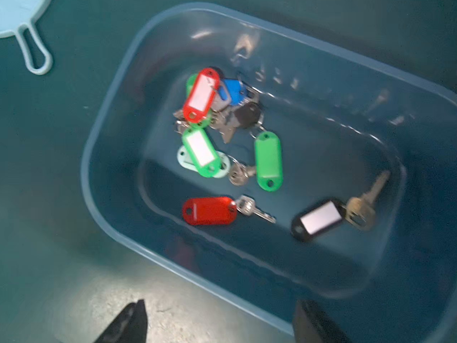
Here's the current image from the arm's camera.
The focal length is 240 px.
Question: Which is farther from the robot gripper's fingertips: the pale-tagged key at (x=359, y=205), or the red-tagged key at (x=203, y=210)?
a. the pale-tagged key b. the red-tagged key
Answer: a.

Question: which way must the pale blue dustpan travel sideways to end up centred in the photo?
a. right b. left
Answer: a.

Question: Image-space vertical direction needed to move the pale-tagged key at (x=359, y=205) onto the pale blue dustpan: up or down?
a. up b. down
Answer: a.

